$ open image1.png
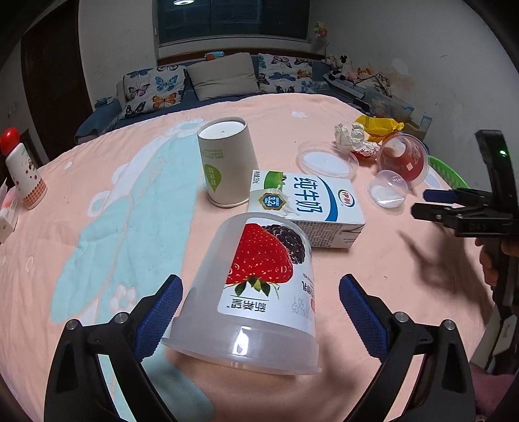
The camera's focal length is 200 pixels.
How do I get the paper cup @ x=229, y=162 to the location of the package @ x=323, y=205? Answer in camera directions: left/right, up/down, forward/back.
Right 87 millimetres; down 45 millimetres; back 16 millimetres.
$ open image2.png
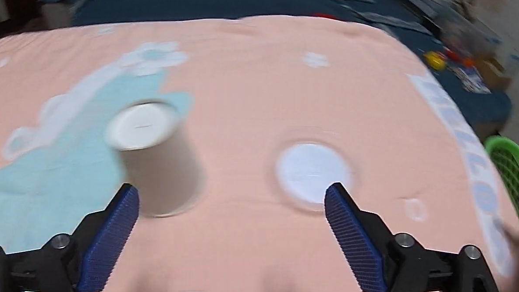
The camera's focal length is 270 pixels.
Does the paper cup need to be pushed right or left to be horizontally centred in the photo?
Right.
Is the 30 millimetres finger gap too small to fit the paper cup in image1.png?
Yes.
